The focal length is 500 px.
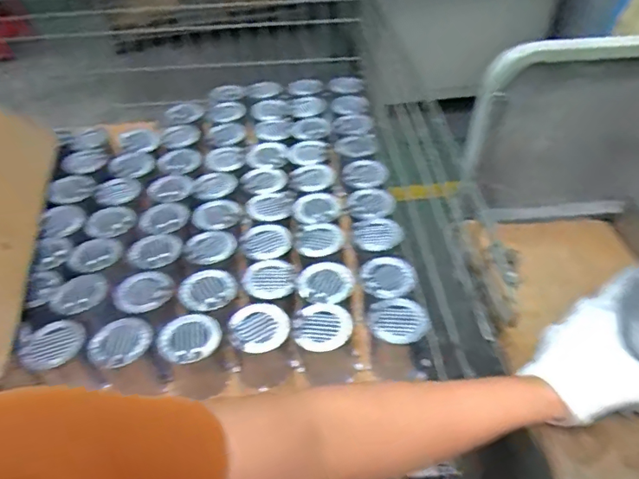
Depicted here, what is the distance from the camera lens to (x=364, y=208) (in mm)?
957

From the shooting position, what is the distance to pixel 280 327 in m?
0.759

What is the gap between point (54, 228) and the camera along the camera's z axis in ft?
3.105

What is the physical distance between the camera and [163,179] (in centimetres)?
107.0

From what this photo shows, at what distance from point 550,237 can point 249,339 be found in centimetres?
44.6

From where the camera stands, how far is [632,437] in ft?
1.519

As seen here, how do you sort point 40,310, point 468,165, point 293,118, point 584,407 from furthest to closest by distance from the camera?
point 293,118 → point 40,310 → point 468,165 → point 584,407

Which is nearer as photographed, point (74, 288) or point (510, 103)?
point (510, 103)

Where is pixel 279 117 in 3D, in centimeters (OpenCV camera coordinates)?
(-9.8, -29.8, 121.4)

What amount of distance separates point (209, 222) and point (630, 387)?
2.408ft

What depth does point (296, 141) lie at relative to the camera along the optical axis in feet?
3.797

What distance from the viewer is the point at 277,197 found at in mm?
1023

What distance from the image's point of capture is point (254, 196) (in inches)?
40.18

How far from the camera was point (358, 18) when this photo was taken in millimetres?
1207

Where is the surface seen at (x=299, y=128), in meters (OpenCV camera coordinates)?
(-0.048, -0.263, 1.180)

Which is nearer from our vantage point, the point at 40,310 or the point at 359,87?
the point at 40,310

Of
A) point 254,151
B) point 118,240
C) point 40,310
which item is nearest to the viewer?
point 40,310

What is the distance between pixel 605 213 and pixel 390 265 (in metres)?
0.327

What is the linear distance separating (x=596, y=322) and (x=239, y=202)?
722 millimetres

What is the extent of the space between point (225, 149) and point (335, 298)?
1.646ft

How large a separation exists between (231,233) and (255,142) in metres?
0.329

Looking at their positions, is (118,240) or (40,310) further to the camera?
(118,240)

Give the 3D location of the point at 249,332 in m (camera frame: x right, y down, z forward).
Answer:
(-0.105, 0.141, 0.753)
